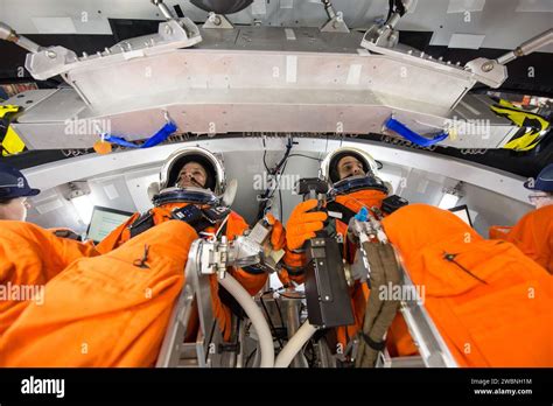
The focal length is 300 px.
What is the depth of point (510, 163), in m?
1.53
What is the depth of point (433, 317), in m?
0.62
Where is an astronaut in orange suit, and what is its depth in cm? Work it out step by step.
Location: (349, 198)
Opposite edges: (337, 341), (349, 147)
Size in the image = sqrt((349 - 337)^2 + (341 - 147)^2) = 194 px
Real size: about 84.6 cm
Distance from the camera = focal length * real size / size in the image = 300 * 84.6 / 194 = 130.8 cm
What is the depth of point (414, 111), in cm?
93.6
